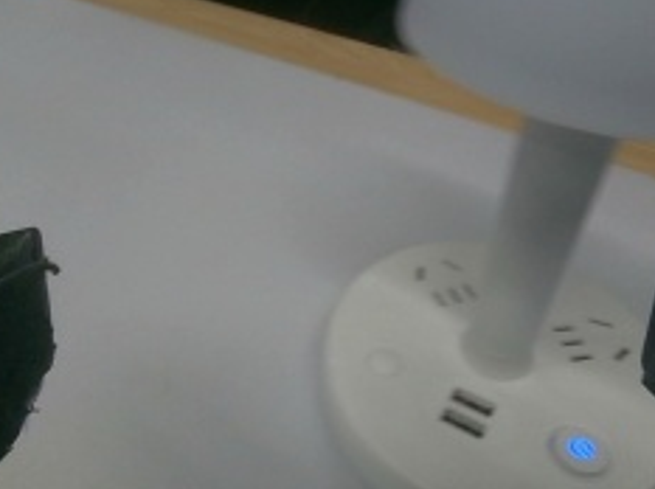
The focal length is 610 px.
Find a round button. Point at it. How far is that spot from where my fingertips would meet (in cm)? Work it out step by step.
Where the fingertips would meet: pixel (331, 254), depth: about 11.2 cm
Round button: pixel (580, 451), depth: about 18.0 cm
Forward = object depth - fingertip depth = 18.0 - 11.2 = 6.8 cm
Right of the fingertips: about 7.9 cm
Down from the fingertips: about 6.2 cm
Distance = sqrt(forward^2 + right^2 + down^2) = sqrt(6.8^2 + 7.9^2 + 6.2^2) = 12.1 cm
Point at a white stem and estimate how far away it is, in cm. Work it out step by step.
Location: (563, 155)
Edges: (493, 237), (562, 261)
Size in pixels = sqrt((562 - 493)^2 + (261 - 237)^2) = 73 px
Actual size: about 1.9 cm
Distance = focal length * actual size / size in pixels = 610 * 1.9 / 73 = 15.9 cm
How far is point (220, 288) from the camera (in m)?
0.273
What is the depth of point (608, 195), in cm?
32.1
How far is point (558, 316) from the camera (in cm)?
22.0
